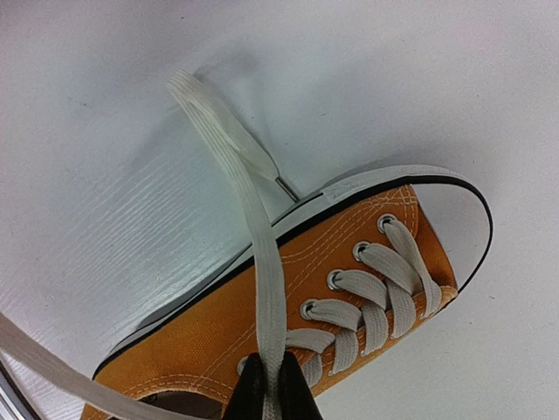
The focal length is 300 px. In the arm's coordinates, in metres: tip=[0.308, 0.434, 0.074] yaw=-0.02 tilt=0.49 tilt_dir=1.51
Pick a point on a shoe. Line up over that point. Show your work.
Shoe: pixel (381, 248)
Where the gripper would land: (277, 337)
Error right in the image ≈ 0.046 m
Error up in the image ≈ 0.035 m
Image right, in the arm's axes = (cos(yaw), sin(yaw)) = (cos(-0.02), sin(-0.02)) = (1.000, -0.020)
Image up, in the arm's axes = (-sin(yaw), cos(yaw)) = (0.020, 1.000)
Move = error right · image right + error up · image up = 0.046 · (1.000, -0.020) + 0.035 · (0.020, 1.000) = (0.047, 0.034) m
New position = tip + move = (0.308, 0.434) + (0.047, 0.034) = (0.355, 0.468) m
Distance to move = √(0.047² + 0.034²) = 0.058 m
Lined up already (within 0.02 m)? 0.058 ≥ 0.02, so no
